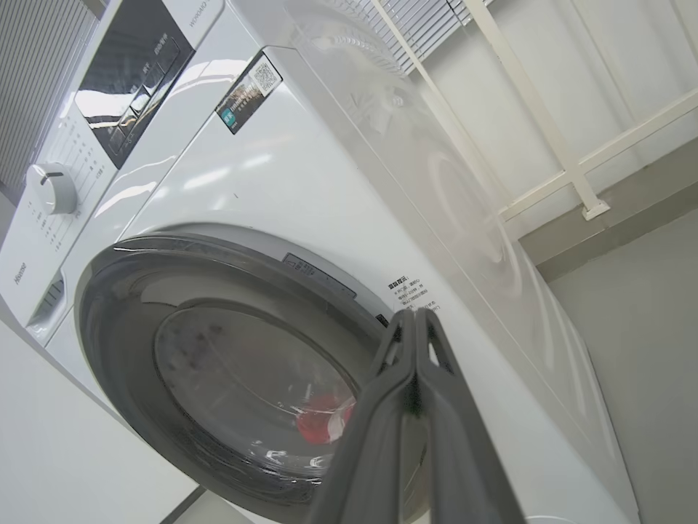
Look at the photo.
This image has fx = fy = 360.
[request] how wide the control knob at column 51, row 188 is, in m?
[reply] Roughly 0.043 meters.
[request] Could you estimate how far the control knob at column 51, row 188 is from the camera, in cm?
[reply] It's about 36.0 centimeters away.
